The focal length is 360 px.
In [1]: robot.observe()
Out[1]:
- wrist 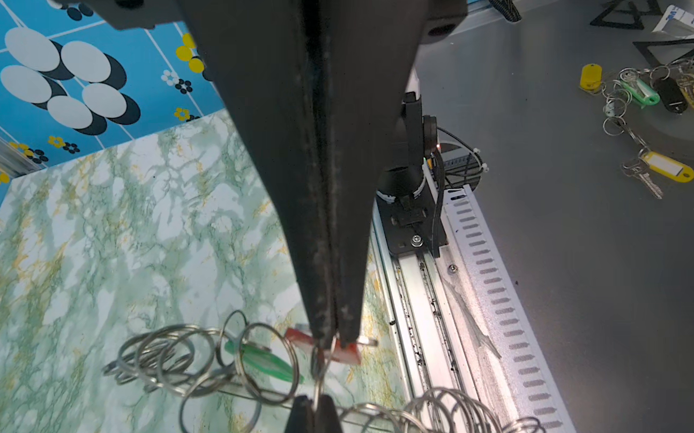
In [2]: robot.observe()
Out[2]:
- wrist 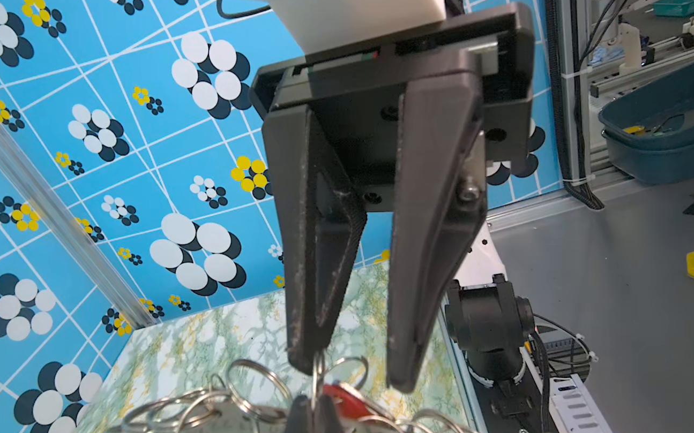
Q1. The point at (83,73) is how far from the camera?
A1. 0.596 meters or so.

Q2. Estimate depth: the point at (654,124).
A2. Somewhere near 0.727 meters.

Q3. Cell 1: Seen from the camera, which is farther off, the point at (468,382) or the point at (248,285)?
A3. The point at (248,285).

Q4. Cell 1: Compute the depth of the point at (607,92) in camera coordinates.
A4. I'd estimate 0.511 meters.

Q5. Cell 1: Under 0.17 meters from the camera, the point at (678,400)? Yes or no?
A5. No

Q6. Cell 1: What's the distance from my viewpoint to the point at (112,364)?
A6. Maybe 0.427 meters.

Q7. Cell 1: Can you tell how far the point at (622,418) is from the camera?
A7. 0.342 meters or so.

